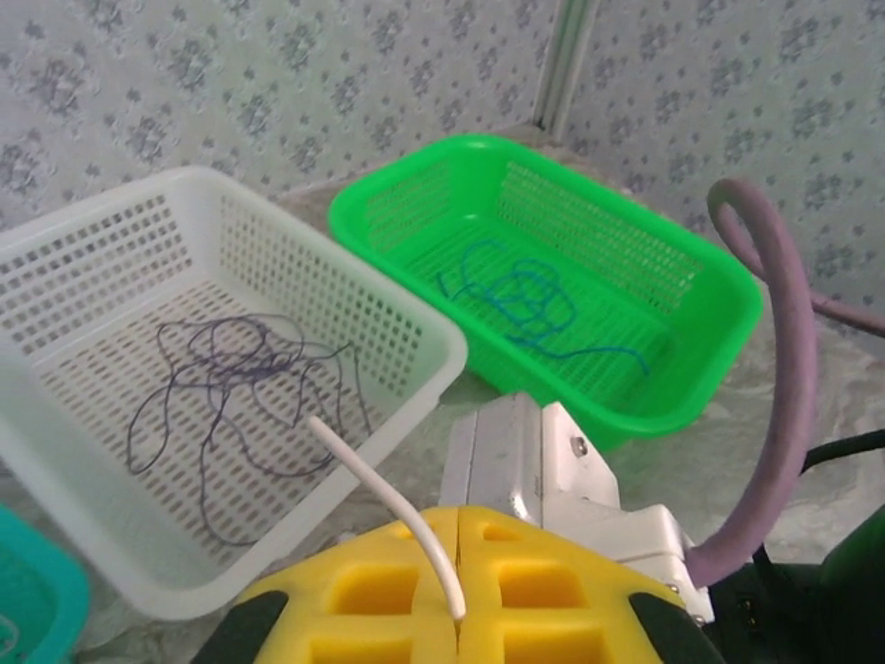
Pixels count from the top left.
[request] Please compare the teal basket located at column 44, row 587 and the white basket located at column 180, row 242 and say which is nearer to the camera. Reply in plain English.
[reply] Of the white basket located at column 180, row 242 and the teal basket located at column 44, row 587, the one nearer the lens is the teal basket.
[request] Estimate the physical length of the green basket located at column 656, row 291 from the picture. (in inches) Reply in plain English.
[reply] Lengthwise, the green basket located at column 656, row 291 comes in at around 14.7 in.
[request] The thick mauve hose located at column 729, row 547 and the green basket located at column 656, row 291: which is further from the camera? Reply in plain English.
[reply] Between the thick mauve hose located at column 729, row 547 and the green basket located at column 656, row 291, the one lying at greater depth is the green basket.
